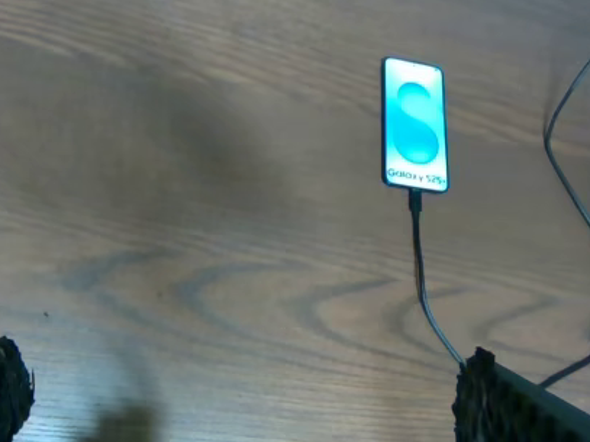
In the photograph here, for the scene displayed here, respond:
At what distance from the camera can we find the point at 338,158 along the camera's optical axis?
50.7 centimetres

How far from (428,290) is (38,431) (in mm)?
380

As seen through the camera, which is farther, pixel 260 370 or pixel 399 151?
pixel 399 151

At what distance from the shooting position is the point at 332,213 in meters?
0.487

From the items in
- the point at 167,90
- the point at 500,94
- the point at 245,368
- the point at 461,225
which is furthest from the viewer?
the point at 500,94

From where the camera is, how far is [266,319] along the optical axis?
17.13 inches

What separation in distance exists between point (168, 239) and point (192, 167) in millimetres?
76

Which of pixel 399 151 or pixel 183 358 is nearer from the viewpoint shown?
pixel 183 358

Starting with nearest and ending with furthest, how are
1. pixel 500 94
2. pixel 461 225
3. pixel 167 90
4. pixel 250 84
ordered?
1. pixel 167 90
2. pixel 250 84
3. pixel 461 225
4. pixel 500 94

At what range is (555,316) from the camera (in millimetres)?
540

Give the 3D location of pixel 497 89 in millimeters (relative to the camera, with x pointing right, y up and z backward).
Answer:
(248, 163, -608)

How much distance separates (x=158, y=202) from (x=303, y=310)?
0.170 metres

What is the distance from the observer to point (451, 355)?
0.487 metres

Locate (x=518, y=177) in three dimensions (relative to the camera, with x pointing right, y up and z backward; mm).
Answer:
(258, 51, -578)

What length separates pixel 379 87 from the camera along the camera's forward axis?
551mm

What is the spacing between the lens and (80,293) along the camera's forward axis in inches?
15.25

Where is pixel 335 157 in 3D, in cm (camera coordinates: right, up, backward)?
(4.1, 6.8, -50.7)

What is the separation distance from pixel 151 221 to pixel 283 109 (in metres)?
0.186

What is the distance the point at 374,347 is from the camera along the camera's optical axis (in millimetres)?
462

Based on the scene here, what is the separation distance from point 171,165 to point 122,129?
0.059 m

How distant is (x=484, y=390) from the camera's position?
95 millimetres

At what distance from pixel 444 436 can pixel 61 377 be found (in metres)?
0.352

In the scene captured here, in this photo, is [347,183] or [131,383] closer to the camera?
[131,383]
